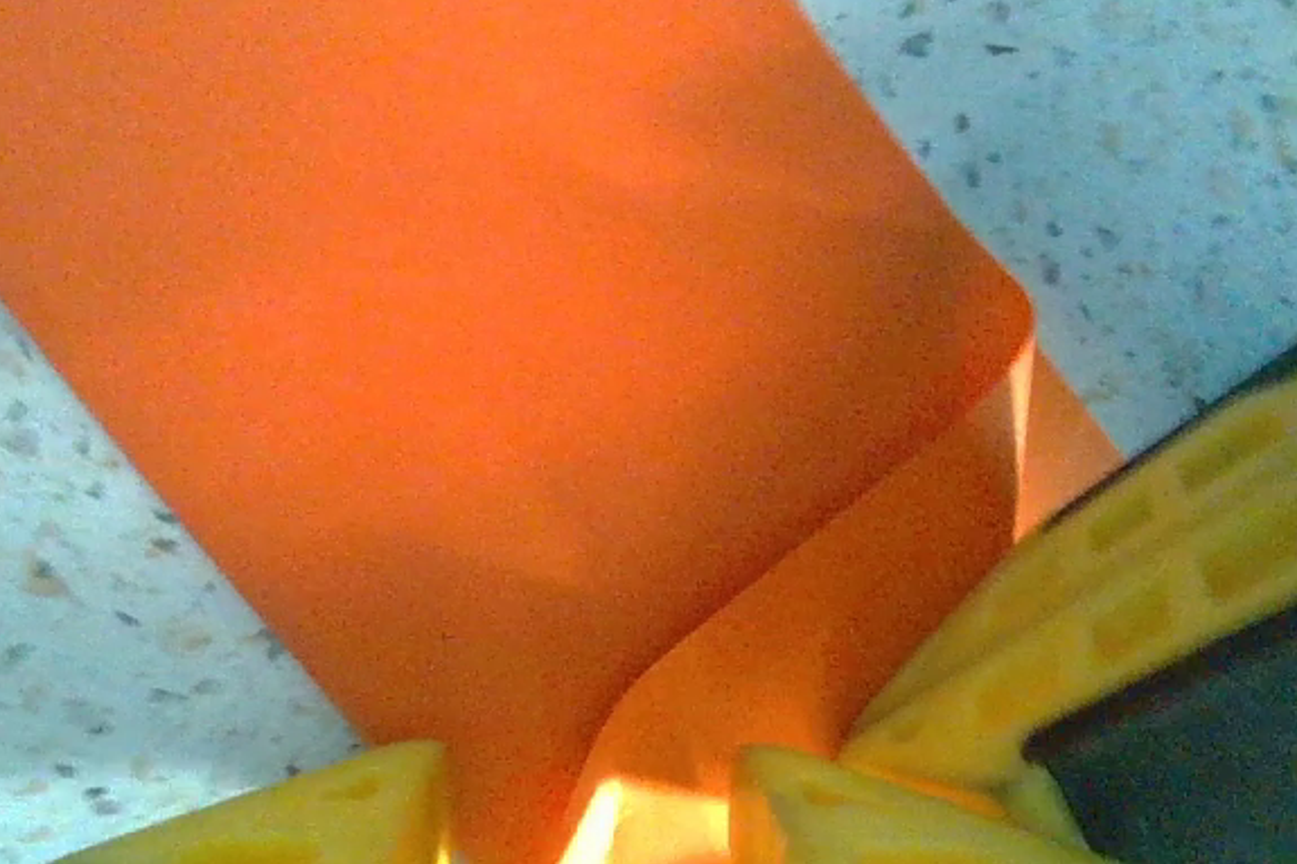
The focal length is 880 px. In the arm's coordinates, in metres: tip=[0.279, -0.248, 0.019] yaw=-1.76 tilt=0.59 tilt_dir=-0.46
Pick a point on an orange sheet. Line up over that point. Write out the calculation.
Orange sheet: pixel (499, 278)
Spot straight below the gripper: (576, 773)
Error right in the picture ≈ -0.010 m
Error up in the picture ≈ 0.057 m
Picture right, in the arm's axes = (cos(yaw), sin(yaw)) = (cos(-1.76), sin(-1.76)) = (-0.188, -0.982)
Picture up, in the arm's axes = (-sin(yaw), cos(yaw)) = (0.982, -0.188)
Move = error right × picture right + error up × picture up = -0.010 × (-0.188, -0.982) + 0.057 × (0.982, -0.188) = (0.058, -0.001) m
Target = tip + move = (0.279, -0.248) + (0.058, -0.001) = (0.337, -0.249) m
Length of the move = √(0.058² + (-0.001)²) = 0.058 m
Lined up before moving (within 0.02 m)? 0.058 ≥ 0.02, so no
